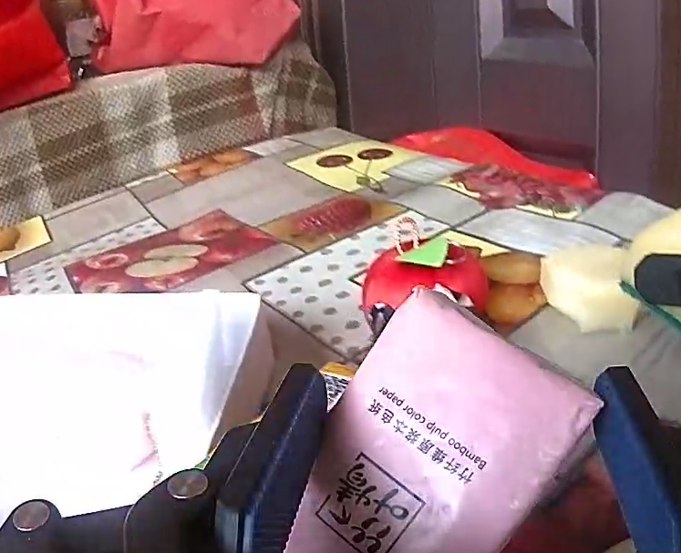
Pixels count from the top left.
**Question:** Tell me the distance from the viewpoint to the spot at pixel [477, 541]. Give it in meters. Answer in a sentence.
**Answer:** The distance between the lens and the spot at pixel [477, 541] is 0.095 m.

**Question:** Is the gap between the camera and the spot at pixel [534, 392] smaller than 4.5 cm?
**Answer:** No.

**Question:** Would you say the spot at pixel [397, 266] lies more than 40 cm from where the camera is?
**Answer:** No.

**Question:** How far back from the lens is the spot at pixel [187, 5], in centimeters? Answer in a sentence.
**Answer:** Measured from the camera, the spot at pixel [187, 5] is 67.5 cm away.

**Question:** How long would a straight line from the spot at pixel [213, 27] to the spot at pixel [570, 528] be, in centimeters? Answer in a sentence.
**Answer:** The Euclidean distance from the spot at pixel [213, 27] to the spot at pixel [570, 528] measures 71.2 cm.

